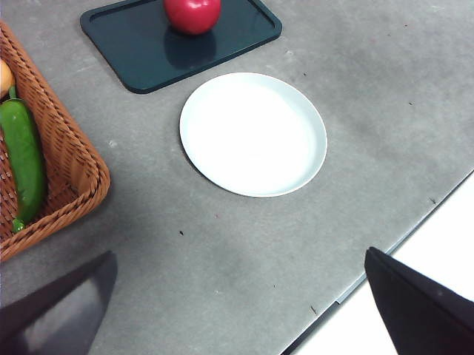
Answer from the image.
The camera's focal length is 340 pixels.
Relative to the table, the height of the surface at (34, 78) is 0.065 m.
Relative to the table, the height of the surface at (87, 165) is 0.061 m.
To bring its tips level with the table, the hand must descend 0.234 m.
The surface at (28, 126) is 0.039 m above the table.
